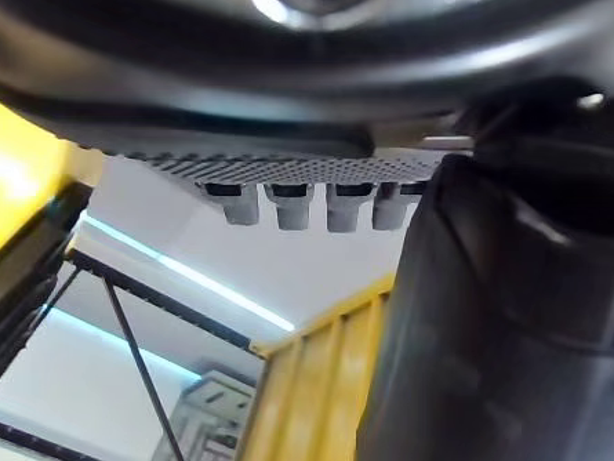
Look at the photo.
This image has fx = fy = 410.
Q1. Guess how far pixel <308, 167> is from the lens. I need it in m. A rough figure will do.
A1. 0.08 meters.

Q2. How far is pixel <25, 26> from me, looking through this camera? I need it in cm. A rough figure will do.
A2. 5 centimeters.

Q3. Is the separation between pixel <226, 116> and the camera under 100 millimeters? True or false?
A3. True.

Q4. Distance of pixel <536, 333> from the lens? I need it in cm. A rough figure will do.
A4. 5 centimeters.

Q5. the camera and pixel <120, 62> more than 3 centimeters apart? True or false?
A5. True.

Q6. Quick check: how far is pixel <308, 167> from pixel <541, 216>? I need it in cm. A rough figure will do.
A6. 5 centimeters.

